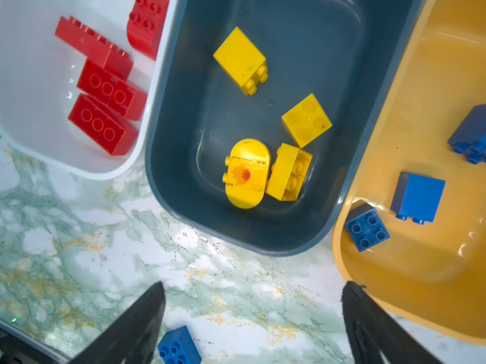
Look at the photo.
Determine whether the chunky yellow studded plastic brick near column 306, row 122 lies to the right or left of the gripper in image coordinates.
right
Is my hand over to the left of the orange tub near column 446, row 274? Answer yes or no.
yes
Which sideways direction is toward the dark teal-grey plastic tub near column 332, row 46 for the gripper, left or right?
right
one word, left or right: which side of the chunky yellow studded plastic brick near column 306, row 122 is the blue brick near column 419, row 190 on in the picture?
right
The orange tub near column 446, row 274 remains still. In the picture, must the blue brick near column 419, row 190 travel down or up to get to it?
down
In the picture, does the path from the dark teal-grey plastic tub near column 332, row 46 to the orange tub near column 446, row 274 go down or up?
down
